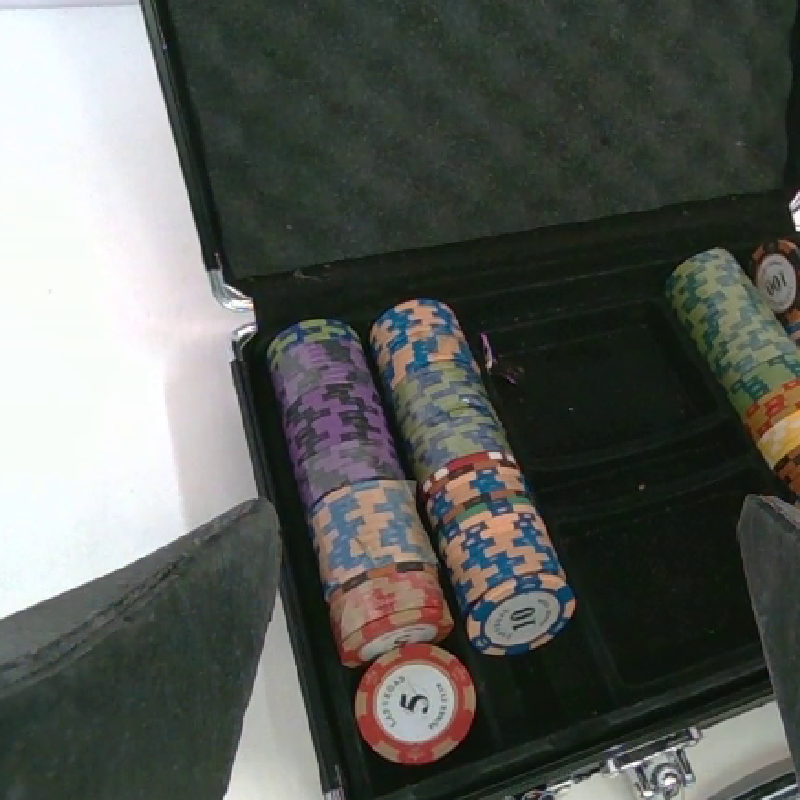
Is the case @ [484, 145] on the gripper's right or left side?
Answer:
Left
